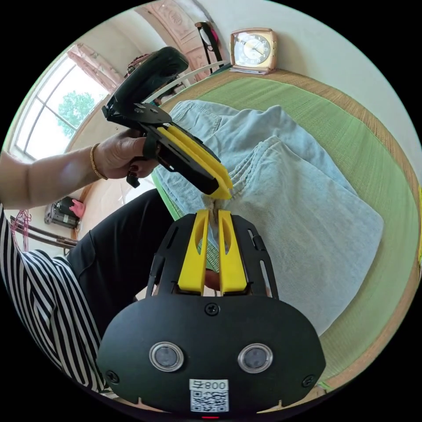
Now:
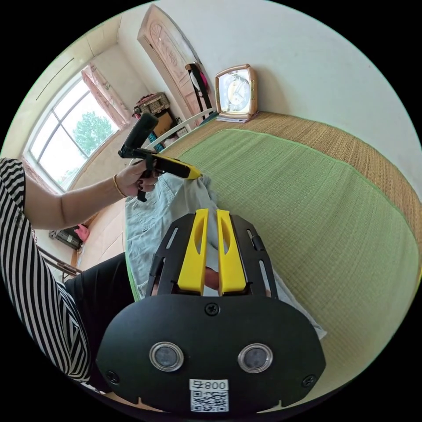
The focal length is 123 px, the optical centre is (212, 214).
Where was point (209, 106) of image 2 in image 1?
[220, 59]
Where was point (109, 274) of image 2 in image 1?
[135, 213]
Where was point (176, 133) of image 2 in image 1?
[173, 89]
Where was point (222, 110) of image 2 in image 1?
[236, 63]
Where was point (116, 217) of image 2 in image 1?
[112, 183]
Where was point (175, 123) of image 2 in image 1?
[172, 80]
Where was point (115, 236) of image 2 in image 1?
[114, 202]
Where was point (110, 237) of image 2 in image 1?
[108, 204]
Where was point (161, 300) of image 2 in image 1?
on the gripper
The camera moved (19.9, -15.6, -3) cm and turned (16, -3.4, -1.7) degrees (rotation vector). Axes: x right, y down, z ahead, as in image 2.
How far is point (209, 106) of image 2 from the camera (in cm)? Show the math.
In image 1: (220, 59)
Lens distortion: too large to triangulate
Depth by eye ≈ 103.5 cm
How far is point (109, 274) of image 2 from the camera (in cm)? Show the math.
In image 1: (135, 213)
Lens distortion: too large to triangulate
Depth by eye ≈ 35.3 cm
